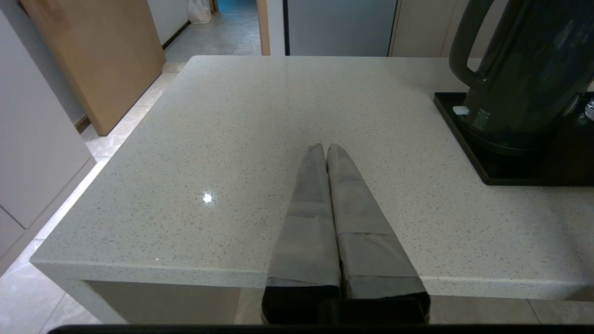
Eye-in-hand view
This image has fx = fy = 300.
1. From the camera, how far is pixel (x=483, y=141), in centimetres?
47.0 cm
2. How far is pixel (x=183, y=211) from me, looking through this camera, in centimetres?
39.5 cm
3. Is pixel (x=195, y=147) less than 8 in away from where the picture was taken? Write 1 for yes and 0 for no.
0
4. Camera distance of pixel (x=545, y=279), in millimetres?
320 mm
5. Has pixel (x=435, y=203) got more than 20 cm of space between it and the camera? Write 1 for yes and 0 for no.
1
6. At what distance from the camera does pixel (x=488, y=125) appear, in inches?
18.0 in
